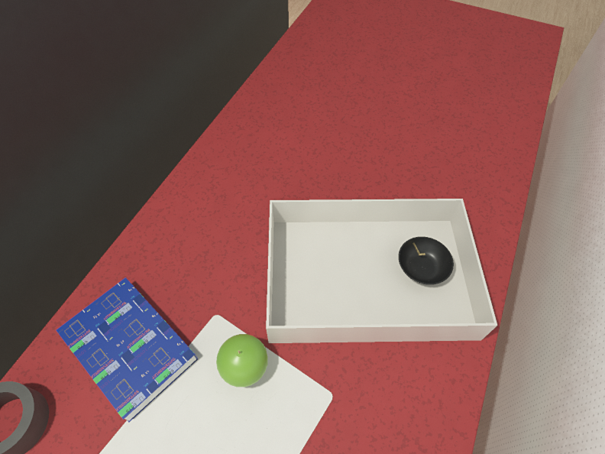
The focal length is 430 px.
Seen from the camera, the bowl seen at [427, 264] lies at a depth of 85 cm.
The camera sees the book seen at [127, 348] at a depth of 73 cm.
Comparing the surface at [513, 355] and the surface at [326, 118], the smaller distance from the camera belongs to the surface at [513, 355].
In this photo, of the surface at [371, 254] and the surface at [33, 404], the one closer to the camera is the surface at [33, 404].
The estimated depth of the surface at [332, 133] from the camera is 105 cm.
